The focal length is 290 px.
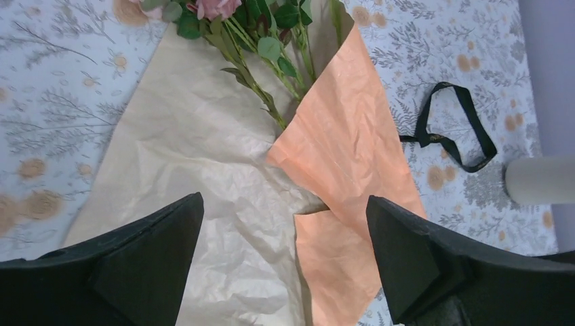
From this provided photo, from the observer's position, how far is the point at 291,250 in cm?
39.8

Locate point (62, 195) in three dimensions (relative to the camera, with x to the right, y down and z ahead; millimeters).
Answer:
(-236, 31, 301)

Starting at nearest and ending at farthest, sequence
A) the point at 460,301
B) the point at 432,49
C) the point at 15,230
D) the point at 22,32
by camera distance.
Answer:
the point at 460,301, the point at 15,230, the point at 22,32, the point at 432,49

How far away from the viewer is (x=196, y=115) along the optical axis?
0.366 metres

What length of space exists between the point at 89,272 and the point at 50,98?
0.333 metres

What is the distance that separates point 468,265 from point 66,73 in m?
0.398

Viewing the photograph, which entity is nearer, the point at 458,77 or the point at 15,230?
the point at 15,230

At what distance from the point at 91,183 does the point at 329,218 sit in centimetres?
29.7

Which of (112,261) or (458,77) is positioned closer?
(112,261)

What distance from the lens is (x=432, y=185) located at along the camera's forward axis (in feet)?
1.716

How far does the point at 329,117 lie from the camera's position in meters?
0.391

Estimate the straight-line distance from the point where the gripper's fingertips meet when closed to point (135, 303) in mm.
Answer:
80

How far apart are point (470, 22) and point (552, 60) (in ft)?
0.797

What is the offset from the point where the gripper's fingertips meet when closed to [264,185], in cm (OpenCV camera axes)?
(-3.0, 0.7, 24.3)

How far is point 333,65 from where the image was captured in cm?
37.6

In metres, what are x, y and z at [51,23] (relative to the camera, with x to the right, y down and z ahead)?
(-0.259, -0.155, 0.315)

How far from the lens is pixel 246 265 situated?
35.2 cm

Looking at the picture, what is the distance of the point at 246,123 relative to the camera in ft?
1.281

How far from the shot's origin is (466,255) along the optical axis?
2.82 inches

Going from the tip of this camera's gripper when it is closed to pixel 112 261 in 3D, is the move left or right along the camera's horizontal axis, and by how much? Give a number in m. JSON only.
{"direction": "left", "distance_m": 0.043}

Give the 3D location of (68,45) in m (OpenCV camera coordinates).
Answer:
(-0.244, -0.134, 0.319)

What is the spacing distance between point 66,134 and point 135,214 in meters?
0.111

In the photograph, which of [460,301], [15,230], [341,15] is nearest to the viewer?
[460,301]

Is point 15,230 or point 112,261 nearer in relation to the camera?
point 112,261

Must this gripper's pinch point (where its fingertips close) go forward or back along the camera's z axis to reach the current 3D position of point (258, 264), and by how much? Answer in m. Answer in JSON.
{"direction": "forward", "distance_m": 0.209}

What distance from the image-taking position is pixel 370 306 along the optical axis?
43.8 cm

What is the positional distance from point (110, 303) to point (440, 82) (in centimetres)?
61.9
